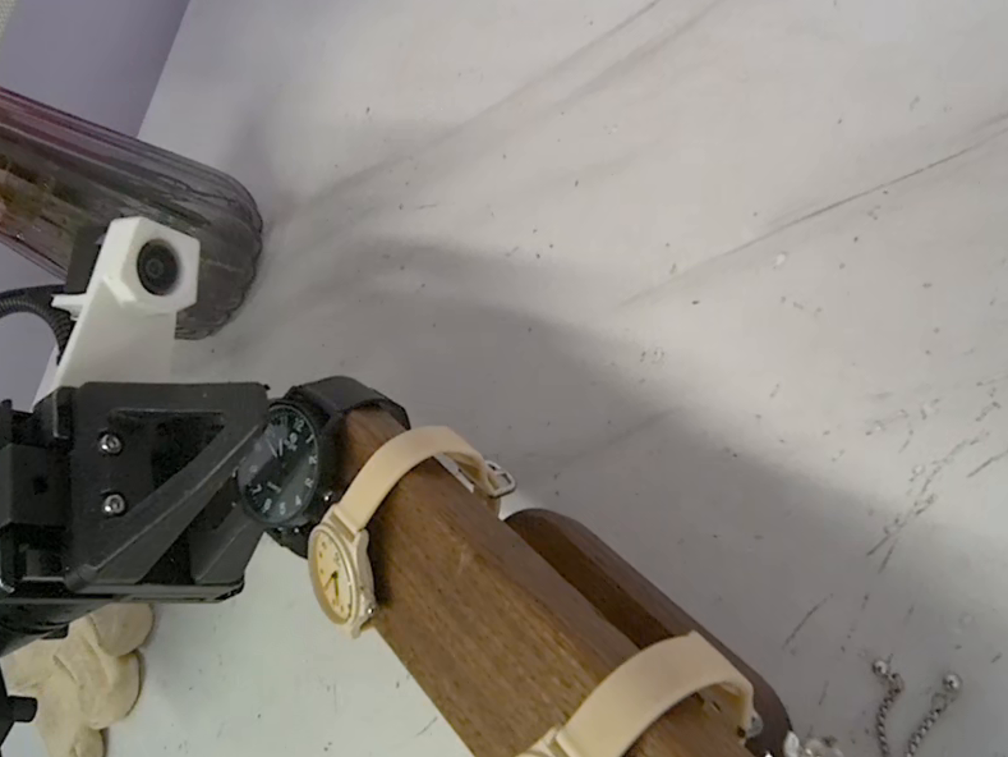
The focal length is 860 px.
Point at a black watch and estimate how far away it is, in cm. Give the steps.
Position in the image: (288, 476)
Opposite edges: (254, 518), (364, 385)
Span in pixels = sqrt((364 - 254)^2 + (518 - 385)^2) = 173 px
Physical span: about 5.7 cm
Depth = focal length * physical span / span in pixels = 860 * 5.7 / 173 = 28.3 cm
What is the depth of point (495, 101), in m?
0.43
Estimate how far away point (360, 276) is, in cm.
45.5
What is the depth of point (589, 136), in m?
0.38
